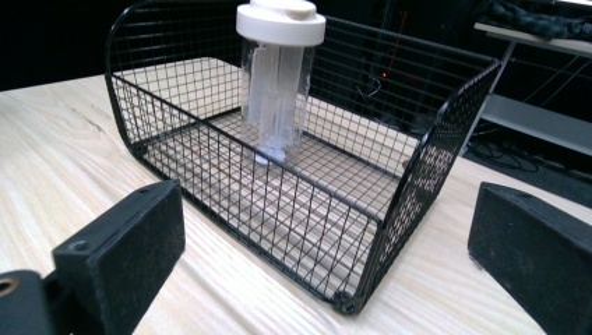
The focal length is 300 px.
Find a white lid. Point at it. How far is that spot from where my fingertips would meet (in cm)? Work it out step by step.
Where the fingertips would meet: at (319, 185), depth ≈ 11.2 cm
White lid: at (282, 23), depth ≈ 25.7 cm
Forward = object depth - fingertip depth = 25.7 - 11.2 = 14.5 cm
Right of the fingertips ≈ -2.0 cm
Down from the fingertips ≈ -12.9 cm
Total distance = √(forward² + right² + down²) = √(14.5² + (-2.0)² + (-12.9)²) = 19.5 cm
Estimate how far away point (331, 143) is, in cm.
43.3
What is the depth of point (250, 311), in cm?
22.7
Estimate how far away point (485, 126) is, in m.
1.980
